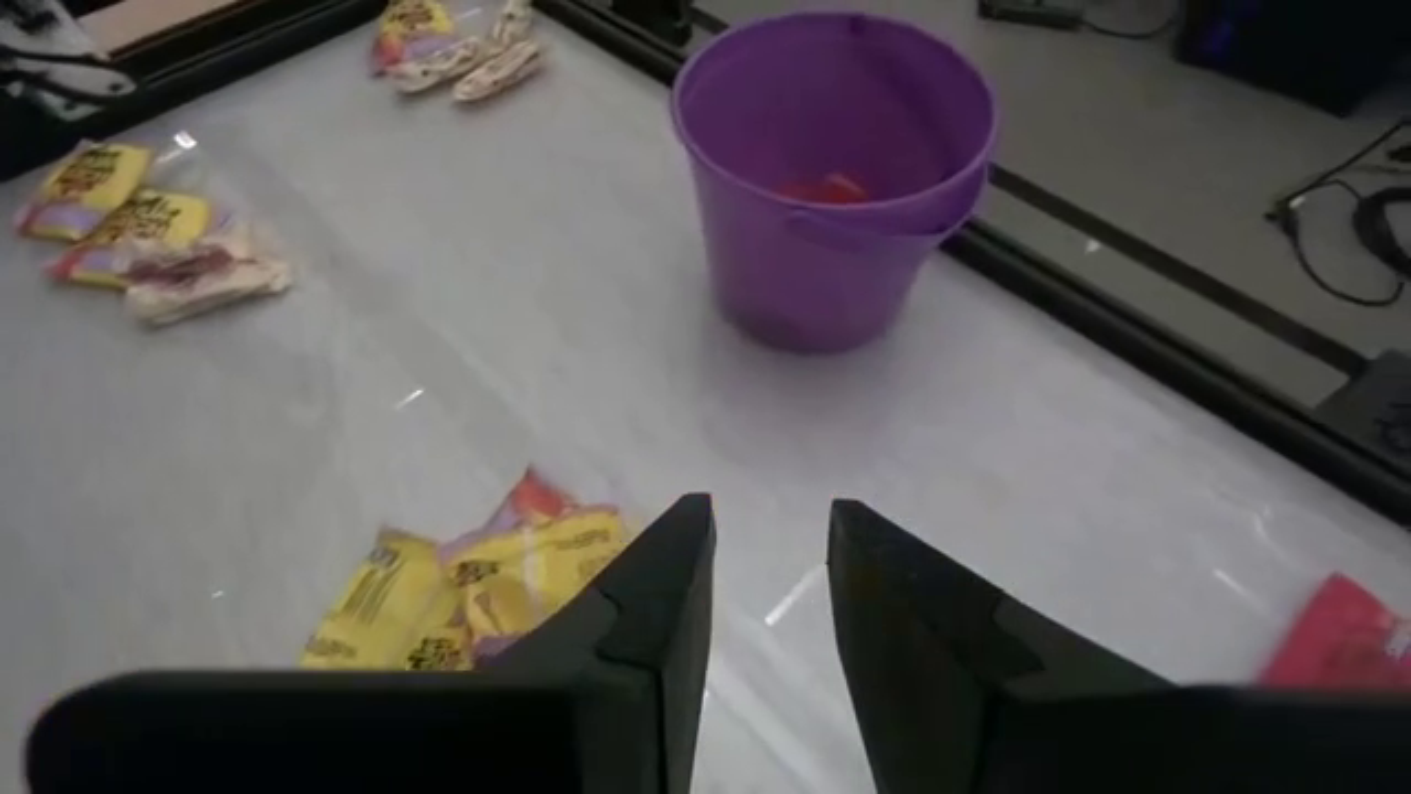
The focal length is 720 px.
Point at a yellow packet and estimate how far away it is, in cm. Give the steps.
Pixel: (91, 186)
Edge pixels: (35, 235), (135, 145)
Apparent size = sqrt((135 - 35)^2 + (235 - 145)^2) = 135 px
Real size: about 8.0 cm
Depth = focal length * real size / apparent size = 720 * 8.0 / 135 = 42.7 cm
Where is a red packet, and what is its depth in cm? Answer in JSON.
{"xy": [1345, 651], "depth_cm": 29.1}
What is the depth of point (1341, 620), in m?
0.30
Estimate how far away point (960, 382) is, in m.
0.37
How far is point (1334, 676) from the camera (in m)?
0.29
